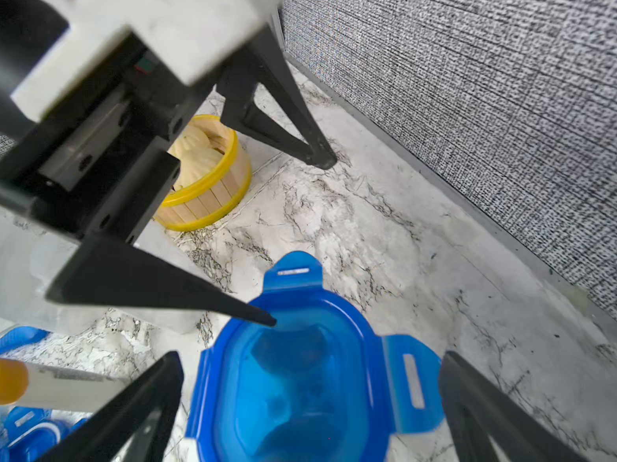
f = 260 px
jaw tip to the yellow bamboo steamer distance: 30 cm
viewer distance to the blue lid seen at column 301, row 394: 12 cm
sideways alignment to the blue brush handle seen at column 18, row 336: 35 cm to the left
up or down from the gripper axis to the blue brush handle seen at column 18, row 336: down
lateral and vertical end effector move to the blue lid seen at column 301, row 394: 1 cm to the left, 3 cm down
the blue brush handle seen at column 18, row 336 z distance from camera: 31 cm
